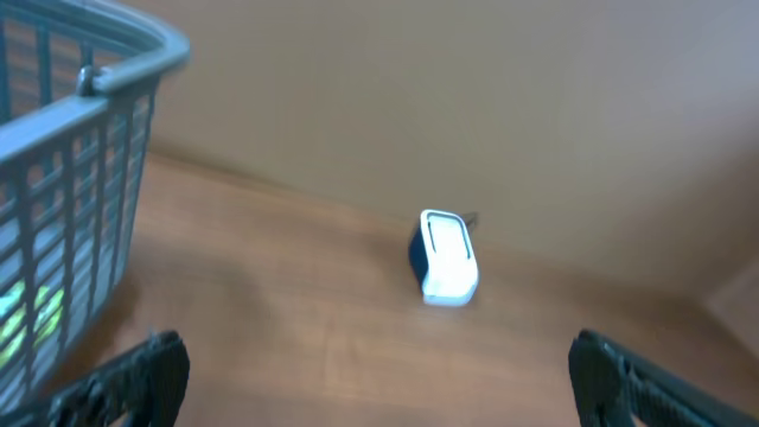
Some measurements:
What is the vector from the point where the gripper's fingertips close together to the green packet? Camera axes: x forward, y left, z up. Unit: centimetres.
(17.4, 23.2, -3.6)

